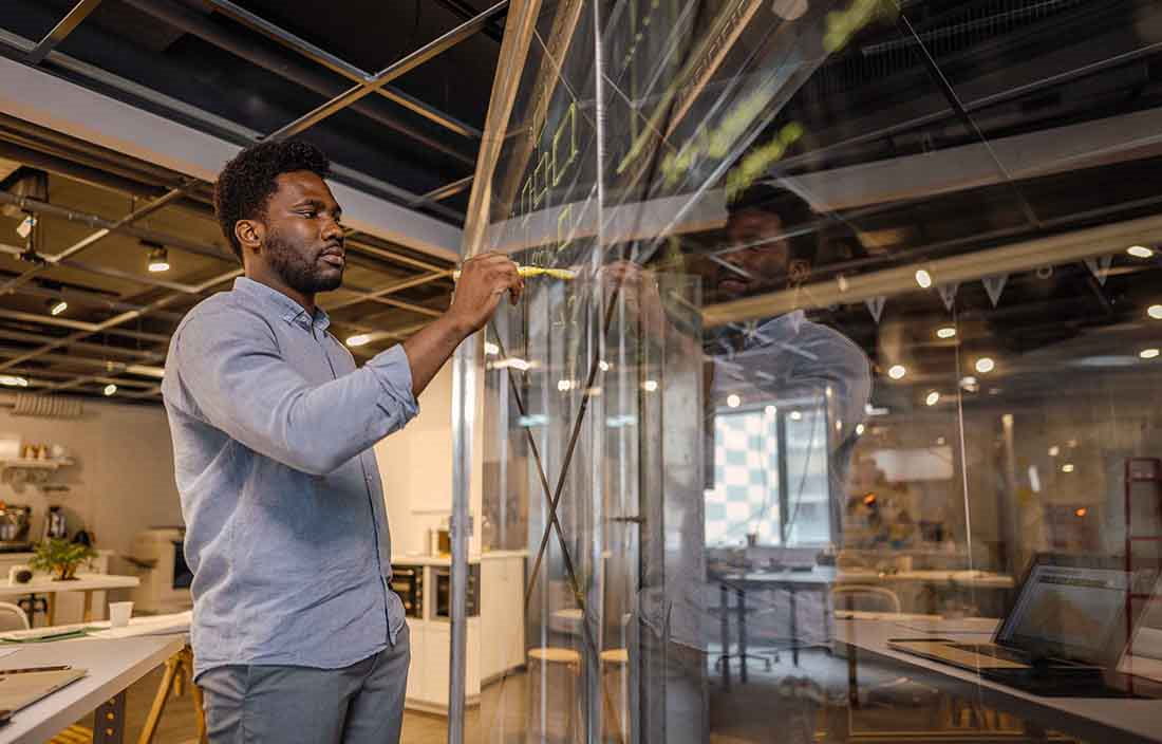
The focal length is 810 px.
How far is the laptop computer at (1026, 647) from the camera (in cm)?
126.1
